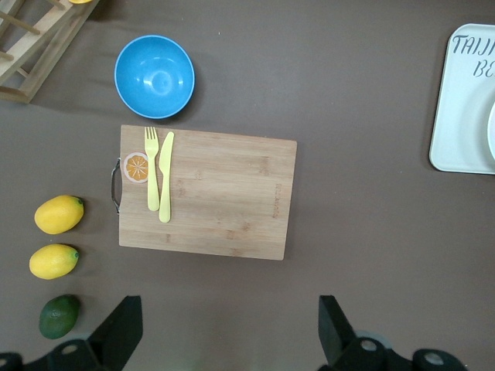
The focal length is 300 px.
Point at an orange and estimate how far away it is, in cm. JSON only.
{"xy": [136, 161], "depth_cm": 56.2}
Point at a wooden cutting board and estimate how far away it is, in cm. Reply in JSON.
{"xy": [230, 181], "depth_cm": 57.2}
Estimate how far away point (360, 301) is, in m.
0.632
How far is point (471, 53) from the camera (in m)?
0.548
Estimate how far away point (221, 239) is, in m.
0.592
